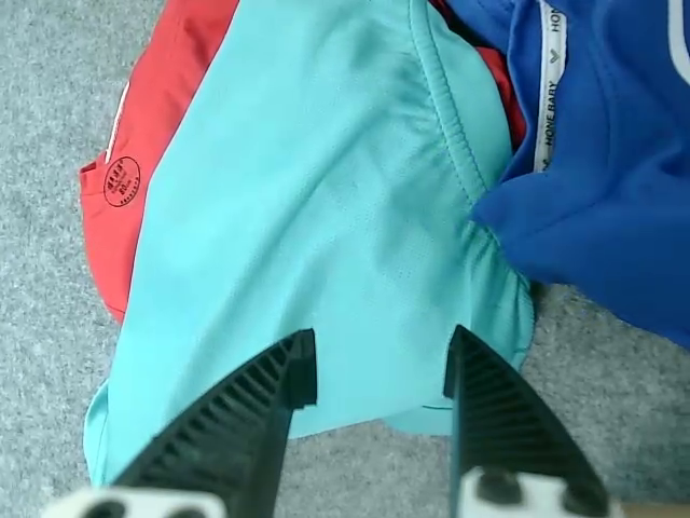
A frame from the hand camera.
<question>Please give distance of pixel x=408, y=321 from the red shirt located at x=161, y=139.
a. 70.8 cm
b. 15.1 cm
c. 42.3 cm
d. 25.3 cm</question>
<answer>b</answer>
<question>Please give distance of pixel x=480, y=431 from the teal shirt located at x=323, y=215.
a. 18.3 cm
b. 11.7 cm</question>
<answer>b</answer>
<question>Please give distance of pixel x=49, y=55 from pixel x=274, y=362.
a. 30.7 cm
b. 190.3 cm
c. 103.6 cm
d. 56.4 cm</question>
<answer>a</answer>
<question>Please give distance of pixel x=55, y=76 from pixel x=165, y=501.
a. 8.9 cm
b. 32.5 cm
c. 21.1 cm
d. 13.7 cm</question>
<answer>b</answer>
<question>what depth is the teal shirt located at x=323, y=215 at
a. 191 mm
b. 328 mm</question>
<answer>a</answer>
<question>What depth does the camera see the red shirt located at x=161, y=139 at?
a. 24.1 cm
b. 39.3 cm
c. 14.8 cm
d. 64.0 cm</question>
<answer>a</answer>
